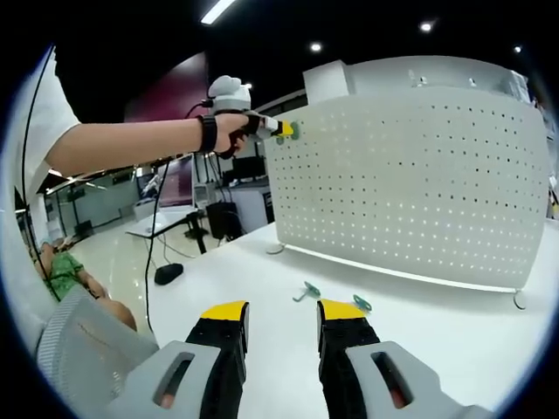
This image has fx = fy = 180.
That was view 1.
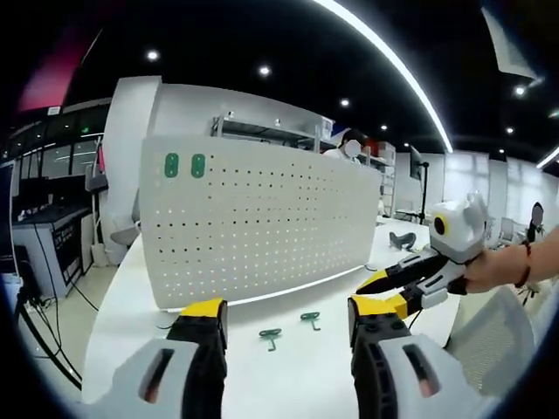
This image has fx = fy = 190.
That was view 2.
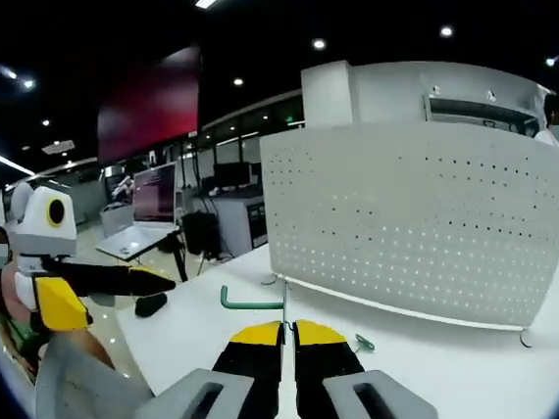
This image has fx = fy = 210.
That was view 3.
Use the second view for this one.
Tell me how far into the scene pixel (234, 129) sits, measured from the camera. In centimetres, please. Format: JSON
{"value_cm": 236.4}
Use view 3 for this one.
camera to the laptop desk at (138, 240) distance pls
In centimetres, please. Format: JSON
{"value_cm": 60.6}
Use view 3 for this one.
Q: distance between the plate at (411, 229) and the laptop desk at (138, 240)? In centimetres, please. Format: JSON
{"value_cm": 79.5}
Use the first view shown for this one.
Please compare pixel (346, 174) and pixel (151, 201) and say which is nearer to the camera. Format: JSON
{"value": "pixel (346, 174)"}
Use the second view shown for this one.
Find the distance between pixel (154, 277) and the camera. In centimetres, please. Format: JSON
{"value_cm": 29.1}
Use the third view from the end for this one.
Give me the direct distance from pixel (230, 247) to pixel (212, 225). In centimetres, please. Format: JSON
{"value_cm": 237.0}
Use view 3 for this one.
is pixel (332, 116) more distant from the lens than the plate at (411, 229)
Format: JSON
{"value": true}
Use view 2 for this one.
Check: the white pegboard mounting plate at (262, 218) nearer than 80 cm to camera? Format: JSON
{"value": true}
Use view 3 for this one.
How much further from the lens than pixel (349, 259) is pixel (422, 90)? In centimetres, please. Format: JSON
{"value_cm": 144.6}
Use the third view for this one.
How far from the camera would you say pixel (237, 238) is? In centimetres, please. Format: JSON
{"value_cm": 253.7}
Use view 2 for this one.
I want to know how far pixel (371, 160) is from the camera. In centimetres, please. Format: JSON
{"value_cm": 391.4}
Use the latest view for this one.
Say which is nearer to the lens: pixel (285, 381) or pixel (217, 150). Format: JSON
{"value": "pixel (285, 381)"}
